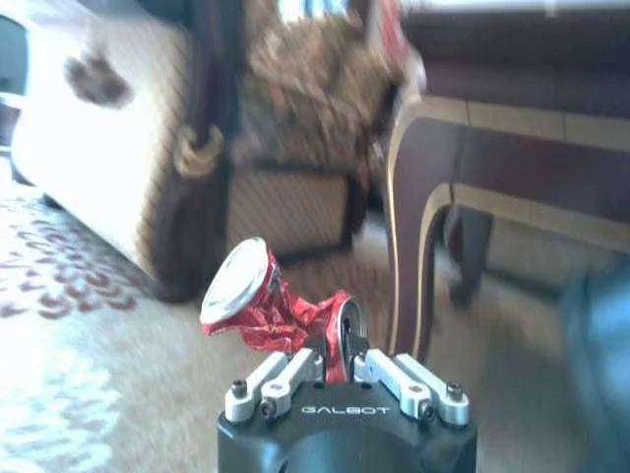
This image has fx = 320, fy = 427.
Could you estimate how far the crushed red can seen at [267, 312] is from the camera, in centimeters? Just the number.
20.6
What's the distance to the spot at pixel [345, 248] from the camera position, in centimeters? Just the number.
136.9
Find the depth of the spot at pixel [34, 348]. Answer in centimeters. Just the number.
51.9
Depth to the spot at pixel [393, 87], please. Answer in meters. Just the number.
1.302
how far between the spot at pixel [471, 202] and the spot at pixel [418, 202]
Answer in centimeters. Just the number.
7.8
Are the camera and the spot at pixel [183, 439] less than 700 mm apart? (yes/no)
yes
